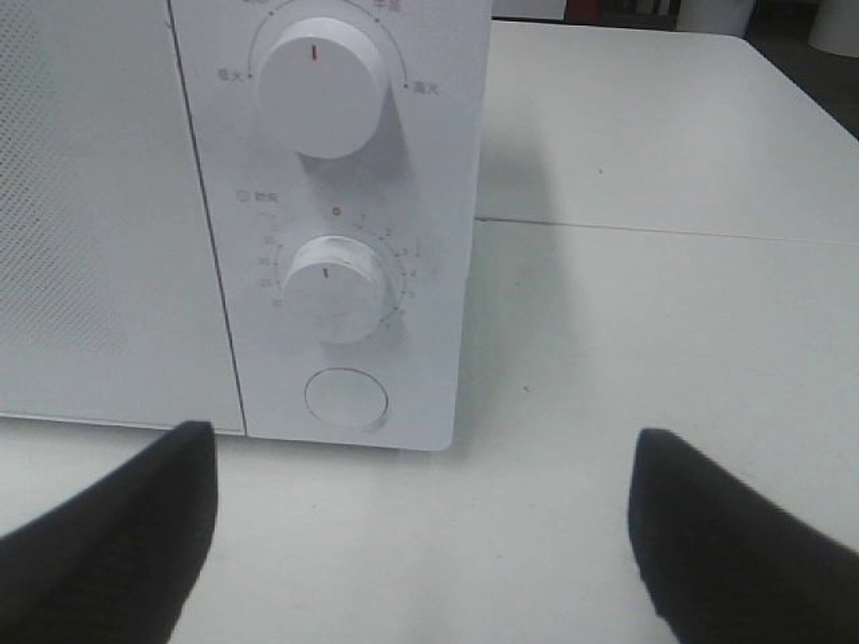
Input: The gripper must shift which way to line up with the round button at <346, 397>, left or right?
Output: left
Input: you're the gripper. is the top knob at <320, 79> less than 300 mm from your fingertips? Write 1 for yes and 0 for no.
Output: 1
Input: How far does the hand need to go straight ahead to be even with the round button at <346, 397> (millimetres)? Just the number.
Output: 149
